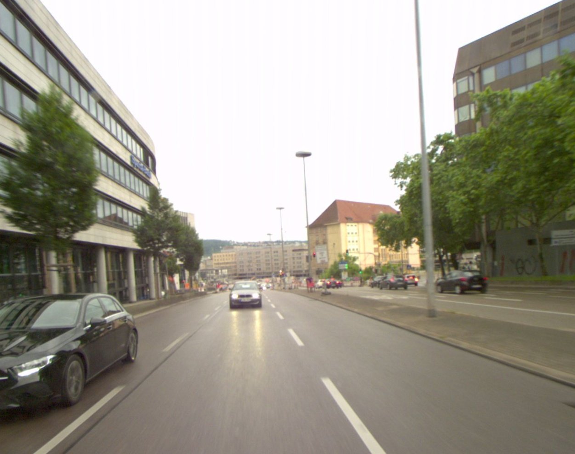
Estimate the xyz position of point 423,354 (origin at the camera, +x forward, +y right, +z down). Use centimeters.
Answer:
(830, 266, 255)

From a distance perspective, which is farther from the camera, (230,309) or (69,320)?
(230,309)

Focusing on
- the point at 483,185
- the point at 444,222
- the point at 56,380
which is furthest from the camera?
the point at 444,222

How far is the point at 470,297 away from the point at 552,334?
14.9m

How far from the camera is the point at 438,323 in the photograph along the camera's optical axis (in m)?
11.7

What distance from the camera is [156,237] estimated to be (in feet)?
87.7

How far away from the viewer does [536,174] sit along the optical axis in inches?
1156

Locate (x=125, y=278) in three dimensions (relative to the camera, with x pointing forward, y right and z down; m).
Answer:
(37.09, -14.97, 4.70)

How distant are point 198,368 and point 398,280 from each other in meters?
33.0

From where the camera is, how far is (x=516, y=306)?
16.9 meters

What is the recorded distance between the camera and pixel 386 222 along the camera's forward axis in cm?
5429

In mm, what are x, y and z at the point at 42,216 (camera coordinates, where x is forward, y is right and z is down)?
(12279, -7472, -293)

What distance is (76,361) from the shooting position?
5122mm

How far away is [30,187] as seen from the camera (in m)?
12.6

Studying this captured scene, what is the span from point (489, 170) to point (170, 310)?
1200 inches

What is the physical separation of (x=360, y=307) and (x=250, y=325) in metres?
5.65

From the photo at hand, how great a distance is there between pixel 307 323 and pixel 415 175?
111 feet

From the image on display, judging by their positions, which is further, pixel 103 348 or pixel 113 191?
pixel 113 191

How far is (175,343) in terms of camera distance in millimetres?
10553

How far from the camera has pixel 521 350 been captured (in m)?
7.69

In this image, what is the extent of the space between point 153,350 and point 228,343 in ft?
6.20

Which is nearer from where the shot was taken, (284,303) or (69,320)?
(69,320)

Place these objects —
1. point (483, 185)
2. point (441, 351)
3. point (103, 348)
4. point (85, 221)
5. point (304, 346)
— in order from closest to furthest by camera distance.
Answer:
point (103, 348)
point (441, 351)
point (304, 346)
point (85, 221)
point (483, 185)
